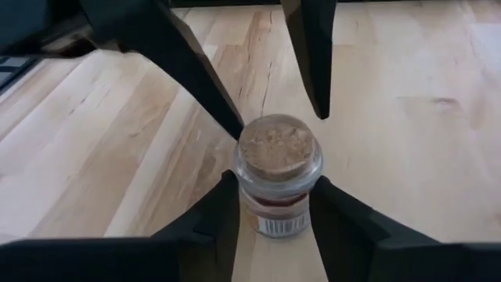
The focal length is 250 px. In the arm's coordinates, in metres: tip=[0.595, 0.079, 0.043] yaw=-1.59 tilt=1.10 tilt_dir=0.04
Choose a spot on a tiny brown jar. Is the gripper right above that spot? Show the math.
Tiny brown jar: at (279, 174)
Where the gripper would land: (276, 186)
Gap right in the image: about 0.001 m
Gap up in the image: about -0.006 m, ignoring height (the point only appears above the landing spot because of the viewpoint)
Image right, in the arm's axes = (cos(yaw), sin(yaw)) = (cos(-1.59), sin(-1.59)) = (-0.019, -1.000)
Image up, in the arm's axes = (-sin(yaw), cos(yaw)) = (1.000, -0.019)
Move = gap right * image right + gap up * image up = 0.001 * (-0.019, -1.000) + (-0.006) * (1.000, -0.019) = (-0.006, -0.001) m
Target = tip + move = (0.595, 0.079) + (-0.006, -0.001) = (0.589, 0.078) m
Length of the move = sqrt((-0.006)^2 + (-0.001)^2) = 0.006 m
Lined up (within 0.02 m)? 0.006 < 0.02, so yes
